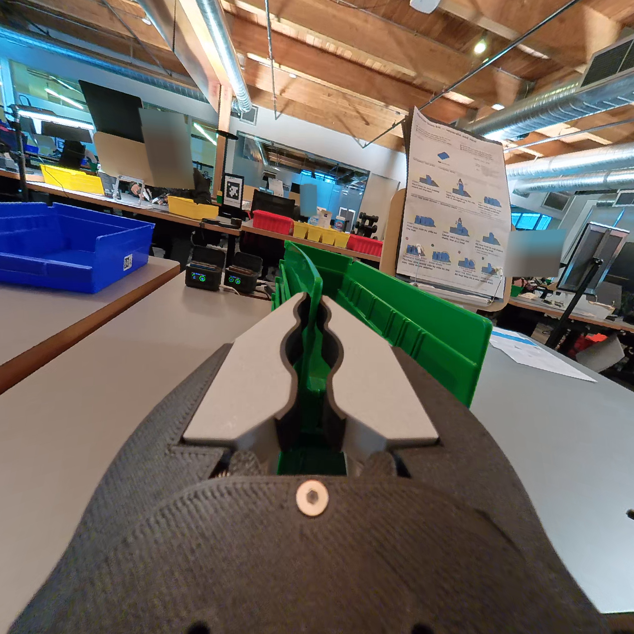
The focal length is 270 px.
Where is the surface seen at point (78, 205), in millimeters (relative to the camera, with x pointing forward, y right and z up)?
(1717, -1538, 721)

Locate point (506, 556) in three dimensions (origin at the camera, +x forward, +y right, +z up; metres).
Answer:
(0.043, 0.031, -0.039)

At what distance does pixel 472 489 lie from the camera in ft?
0.18

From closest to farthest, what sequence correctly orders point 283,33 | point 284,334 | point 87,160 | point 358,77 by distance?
point 284,334
point 87,160
point 283,33
point 358,77

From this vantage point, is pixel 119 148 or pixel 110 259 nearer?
pixel 110 259

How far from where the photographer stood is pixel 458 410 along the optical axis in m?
0.07

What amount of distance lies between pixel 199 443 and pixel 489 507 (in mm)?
64

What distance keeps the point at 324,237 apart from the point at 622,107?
5417mm

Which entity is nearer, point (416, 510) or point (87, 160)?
point (416, 510)

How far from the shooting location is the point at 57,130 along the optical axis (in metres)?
1.46

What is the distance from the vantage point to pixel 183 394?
0.247 feet

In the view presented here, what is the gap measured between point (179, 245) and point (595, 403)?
83.05 inches

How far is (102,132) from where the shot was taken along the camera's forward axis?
1505 mm

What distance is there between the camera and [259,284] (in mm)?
759

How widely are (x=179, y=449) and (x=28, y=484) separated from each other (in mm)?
240

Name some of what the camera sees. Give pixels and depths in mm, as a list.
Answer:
- blue bin [68,247]: 657 mm
- top green bin [411,319]: 215 mm

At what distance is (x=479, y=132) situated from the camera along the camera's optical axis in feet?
13.32

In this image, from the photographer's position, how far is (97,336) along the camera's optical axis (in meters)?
0.37
